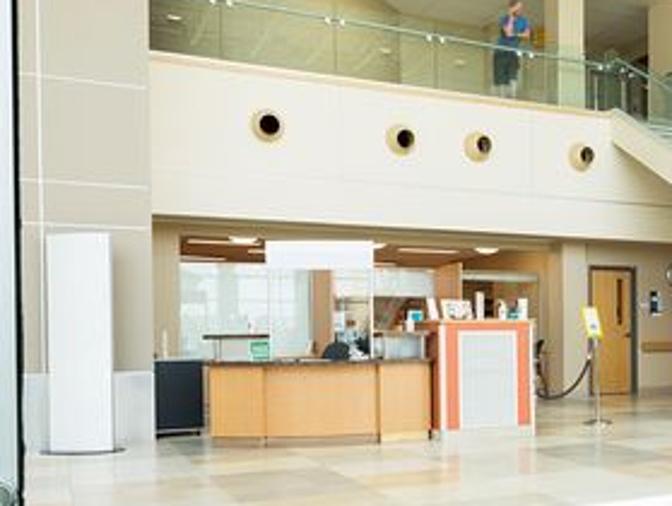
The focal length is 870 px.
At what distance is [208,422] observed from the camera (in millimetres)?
10589

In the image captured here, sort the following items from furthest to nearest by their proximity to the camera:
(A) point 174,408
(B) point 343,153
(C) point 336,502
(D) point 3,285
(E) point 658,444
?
(B) point 343,153
(A) point 174,408
(E) point 658,444
(C) point 336,502
(D) point 3,285

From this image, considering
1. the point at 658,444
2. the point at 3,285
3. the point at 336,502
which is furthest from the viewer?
the point at 658,444

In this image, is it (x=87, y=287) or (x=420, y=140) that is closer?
(x=87, y=287)

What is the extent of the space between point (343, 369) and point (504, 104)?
19.4ft

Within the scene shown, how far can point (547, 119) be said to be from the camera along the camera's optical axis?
13648mm

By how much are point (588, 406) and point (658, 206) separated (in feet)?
12.3

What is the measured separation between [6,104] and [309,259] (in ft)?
27.8

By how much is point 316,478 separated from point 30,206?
472 cm

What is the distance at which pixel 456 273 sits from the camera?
1483cm

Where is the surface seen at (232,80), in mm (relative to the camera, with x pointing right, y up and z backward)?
(-1268, 2187, -12058)

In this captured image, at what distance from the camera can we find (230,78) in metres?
12.1

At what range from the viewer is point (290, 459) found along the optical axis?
329 inches

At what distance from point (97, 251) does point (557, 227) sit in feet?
23.7

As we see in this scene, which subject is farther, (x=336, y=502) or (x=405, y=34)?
(x=405, y=34)

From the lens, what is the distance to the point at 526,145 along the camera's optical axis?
13.5 metres

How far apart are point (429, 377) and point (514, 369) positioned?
0.97 m

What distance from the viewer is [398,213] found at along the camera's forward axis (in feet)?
41.7

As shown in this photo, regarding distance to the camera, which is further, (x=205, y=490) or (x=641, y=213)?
(x=641, y=213)

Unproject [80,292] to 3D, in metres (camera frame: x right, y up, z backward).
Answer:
(-2.52, -0.44, -9.40)

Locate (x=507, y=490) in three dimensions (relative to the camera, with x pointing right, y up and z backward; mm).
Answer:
(1267, -1770, -6260)

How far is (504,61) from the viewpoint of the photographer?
44.7ft

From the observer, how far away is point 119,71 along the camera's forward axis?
10.4 m
